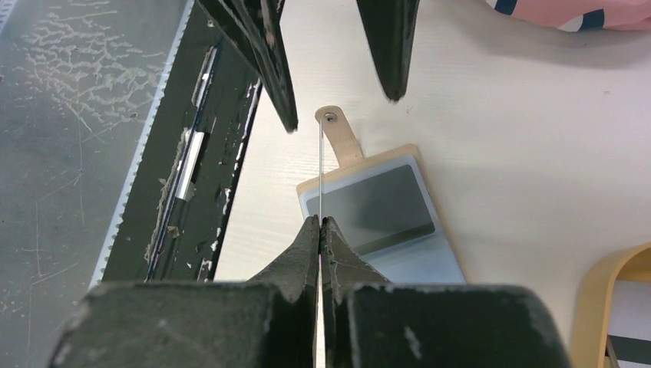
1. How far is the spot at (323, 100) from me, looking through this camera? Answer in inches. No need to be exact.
Roughly 12 in from the viewpoint.
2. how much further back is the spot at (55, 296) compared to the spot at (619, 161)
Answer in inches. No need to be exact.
About 4 in further away.
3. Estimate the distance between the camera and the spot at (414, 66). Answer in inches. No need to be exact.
About 11 in from the camera.
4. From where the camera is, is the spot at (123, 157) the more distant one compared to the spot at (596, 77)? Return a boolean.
True
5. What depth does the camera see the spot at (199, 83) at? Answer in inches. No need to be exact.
14 in or so.
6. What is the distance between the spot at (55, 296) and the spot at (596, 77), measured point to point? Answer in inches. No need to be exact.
The distance is about 20 in.
